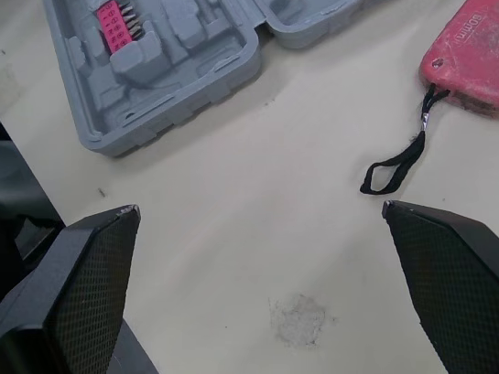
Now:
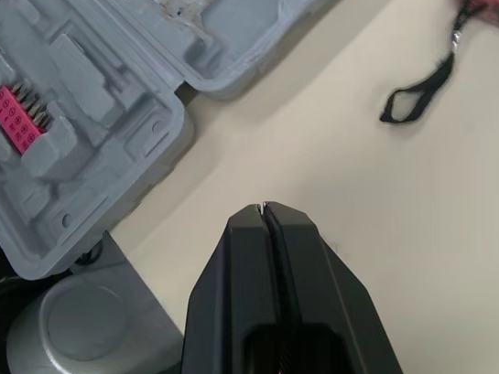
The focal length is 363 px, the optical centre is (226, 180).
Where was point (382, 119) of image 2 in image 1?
[362, 190]
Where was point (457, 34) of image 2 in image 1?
[425, 115]
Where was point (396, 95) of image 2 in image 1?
[375, 168]
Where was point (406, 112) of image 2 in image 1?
[383, 183]
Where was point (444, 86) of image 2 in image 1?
[417, 160]
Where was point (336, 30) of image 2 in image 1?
[319, 109]
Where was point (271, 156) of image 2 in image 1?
[261, 223]
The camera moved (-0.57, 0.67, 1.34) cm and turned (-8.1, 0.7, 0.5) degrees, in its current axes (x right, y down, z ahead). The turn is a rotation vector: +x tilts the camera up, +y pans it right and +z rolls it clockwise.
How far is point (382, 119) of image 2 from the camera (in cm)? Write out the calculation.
Match in image 1: (362, 190)
Lens distortion: small
Corrected for the turn = (362, 190) rotated by (8.1, -0.7, -0.5) degrees = (358, 137)
Parallax in x = 358 - 382 = -24 px
Pixels from centre = 358 - 226 = 132 px
Depth = (focal length * move right - pixels from centre * move ahead) / parallax = (363 * (-0.57) - 132 * 1.34) / (-24) = (-206.91 - 176.88) / (-24) = -383.79 / (-24) = 16.0 cm
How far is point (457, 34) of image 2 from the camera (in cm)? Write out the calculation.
Match in image 1: (425, 115)
Lens distortion: small
Corrected for the turn = (425, 115) rotated by (8.1, -0.7, -0.5) degrees = (426, 59)
Parallax in x = 426 - 457 = -31 px
Pixels from centre = 426 - 226 = 200 px
Depth = (focal length * move right - pixels from centre * move ahead) / parallax = (363 * (-0.57) - 200 * 1.34) / (-31) = (-206.91 - 268) / (-31) = -474.91 / (-31) = 15.3 cm
